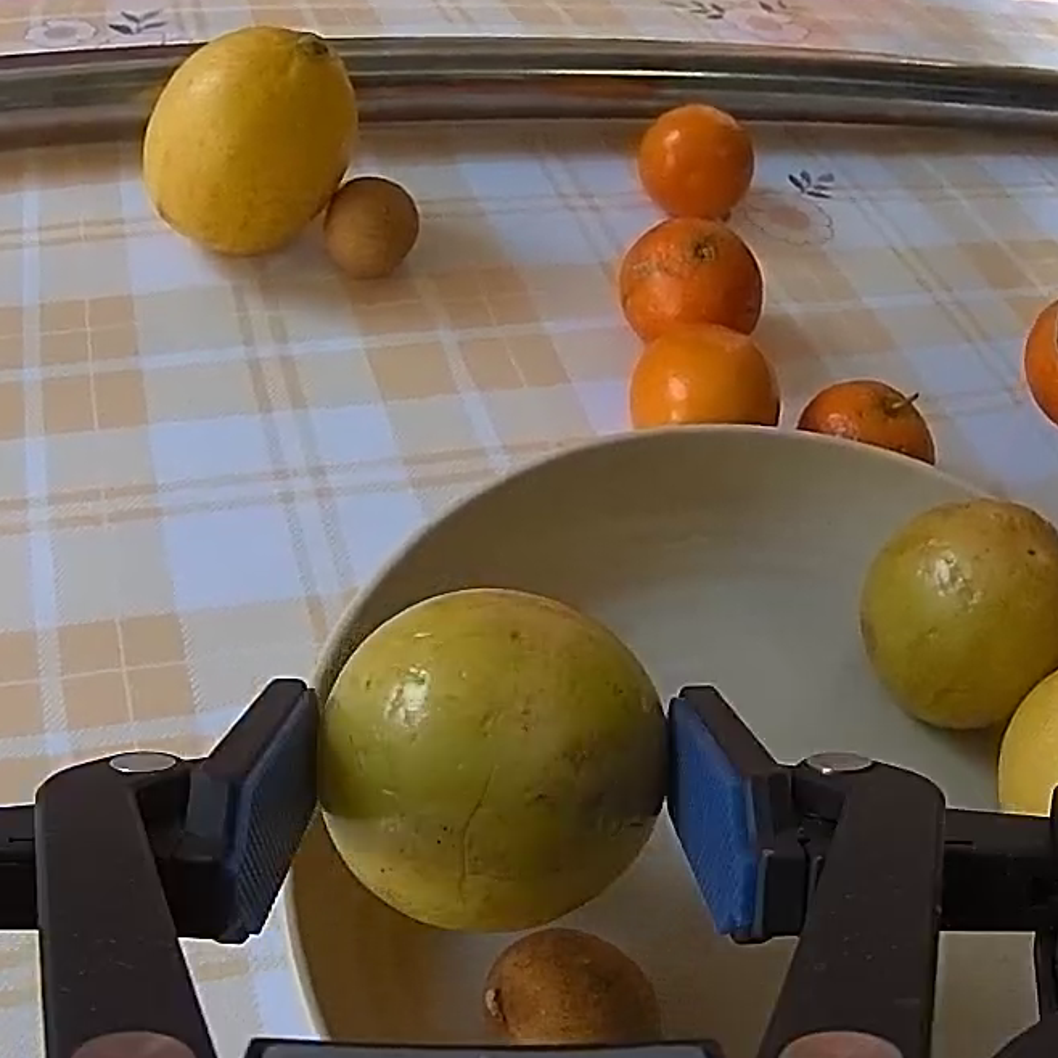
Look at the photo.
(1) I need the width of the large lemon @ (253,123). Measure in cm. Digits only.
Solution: 5.1
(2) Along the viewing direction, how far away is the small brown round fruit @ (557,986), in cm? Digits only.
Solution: 15.8
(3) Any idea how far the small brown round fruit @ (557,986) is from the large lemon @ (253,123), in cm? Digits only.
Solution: 21.2
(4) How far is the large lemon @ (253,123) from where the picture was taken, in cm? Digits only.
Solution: 28.7
